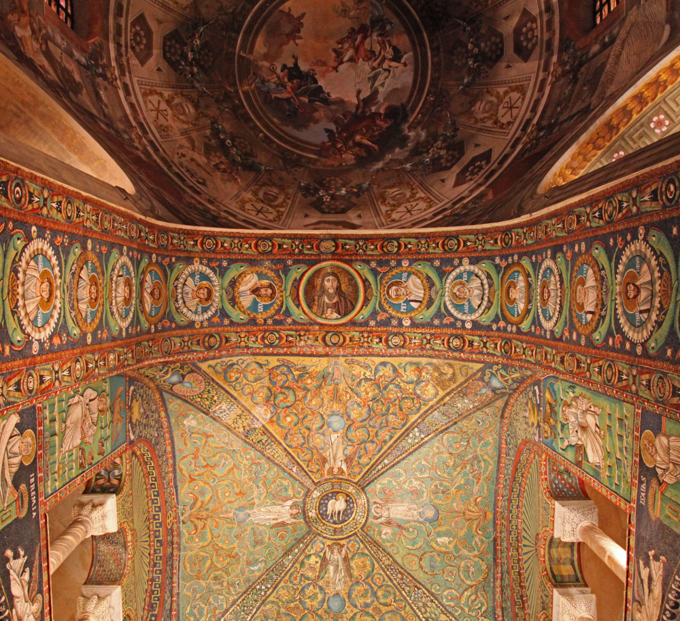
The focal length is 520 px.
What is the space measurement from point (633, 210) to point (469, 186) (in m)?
4.11

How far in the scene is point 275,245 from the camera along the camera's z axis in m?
8.32

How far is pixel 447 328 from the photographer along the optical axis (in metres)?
8.16

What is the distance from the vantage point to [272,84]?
910 centimetres

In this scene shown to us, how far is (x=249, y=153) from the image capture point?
920 centimetres

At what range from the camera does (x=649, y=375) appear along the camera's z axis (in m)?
4.74

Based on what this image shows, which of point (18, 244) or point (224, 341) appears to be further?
point (224, 341)

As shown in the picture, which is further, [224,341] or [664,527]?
[224,341]

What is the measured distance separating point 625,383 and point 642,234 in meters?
1.47

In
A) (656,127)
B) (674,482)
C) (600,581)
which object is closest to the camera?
(674,482)

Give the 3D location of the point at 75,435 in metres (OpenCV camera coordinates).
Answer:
(-3.28, 1.55, 6.40)

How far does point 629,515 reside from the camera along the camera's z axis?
18.2 feet

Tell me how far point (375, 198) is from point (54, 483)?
6.49 metres

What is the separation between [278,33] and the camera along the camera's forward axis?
348 inches

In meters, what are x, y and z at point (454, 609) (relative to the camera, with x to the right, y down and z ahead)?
(2.12, 5.55, 9.57)

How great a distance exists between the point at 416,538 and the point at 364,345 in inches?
155

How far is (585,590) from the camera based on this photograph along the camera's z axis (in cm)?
827

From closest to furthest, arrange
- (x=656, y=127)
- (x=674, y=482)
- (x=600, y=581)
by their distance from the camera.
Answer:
(x=674, y=482) < (x=656, y=127) < (x=600, y=581)

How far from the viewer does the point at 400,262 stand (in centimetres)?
829

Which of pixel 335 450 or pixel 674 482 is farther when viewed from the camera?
pixel 335 450

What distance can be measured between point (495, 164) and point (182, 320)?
5658 millimetres

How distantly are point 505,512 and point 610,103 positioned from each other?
6.91m

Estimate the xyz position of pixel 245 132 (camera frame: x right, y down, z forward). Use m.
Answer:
(-1.67, -3.17, 9.17)
